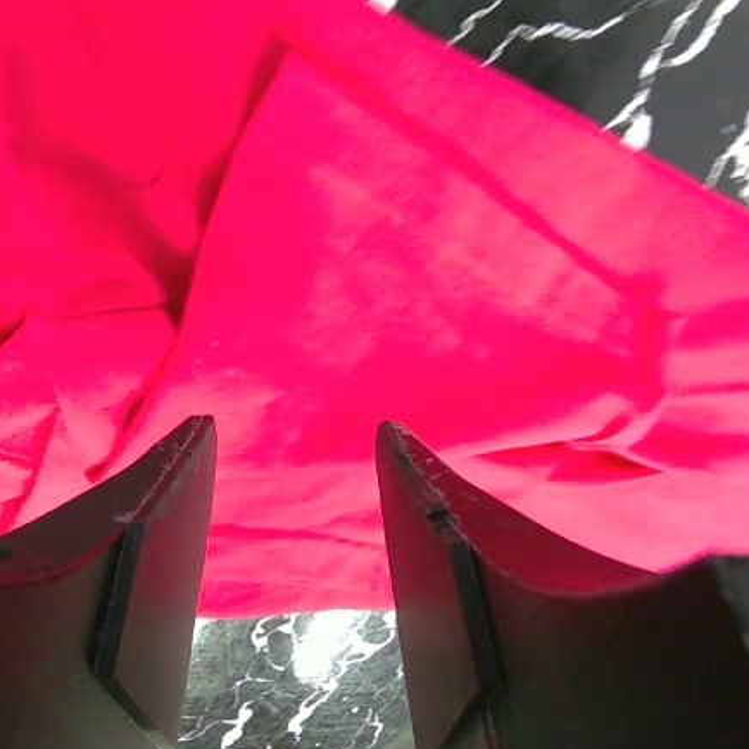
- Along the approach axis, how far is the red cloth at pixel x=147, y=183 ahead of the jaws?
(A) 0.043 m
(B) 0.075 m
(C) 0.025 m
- (A)
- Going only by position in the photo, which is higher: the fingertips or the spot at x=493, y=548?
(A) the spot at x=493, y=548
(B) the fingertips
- (B)
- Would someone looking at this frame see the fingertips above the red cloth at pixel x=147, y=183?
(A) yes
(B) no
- (B)
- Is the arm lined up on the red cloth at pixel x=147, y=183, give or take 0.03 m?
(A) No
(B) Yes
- (A)
